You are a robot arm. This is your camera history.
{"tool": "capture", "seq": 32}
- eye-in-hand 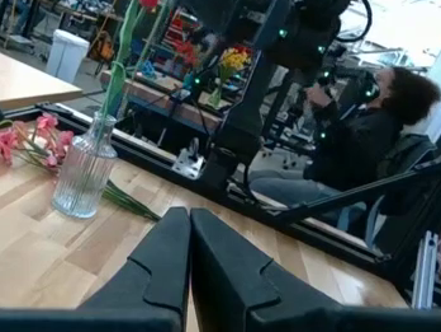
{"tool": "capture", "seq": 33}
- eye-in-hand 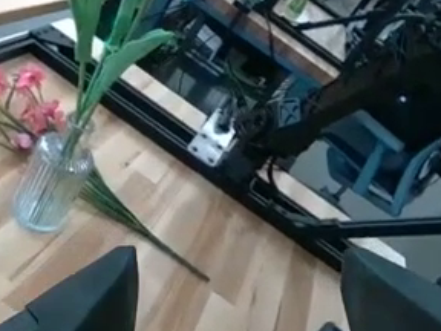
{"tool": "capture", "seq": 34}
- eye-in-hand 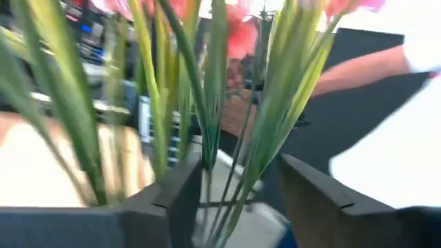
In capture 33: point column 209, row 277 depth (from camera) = 0.59 m
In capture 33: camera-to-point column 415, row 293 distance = 0.08 m
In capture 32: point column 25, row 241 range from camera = 0.39 m
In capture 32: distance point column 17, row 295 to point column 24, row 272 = 0.03 m
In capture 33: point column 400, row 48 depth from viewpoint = 0.56 m
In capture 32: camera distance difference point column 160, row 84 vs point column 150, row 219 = 1.47 m
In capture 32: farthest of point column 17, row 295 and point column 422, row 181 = point column 422, row 181
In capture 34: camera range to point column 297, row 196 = 0.08 m
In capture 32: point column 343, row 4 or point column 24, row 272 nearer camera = point column 24, row 272
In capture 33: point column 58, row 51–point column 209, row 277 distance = 0.42 m
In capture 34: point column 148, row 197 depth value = 0.06 m
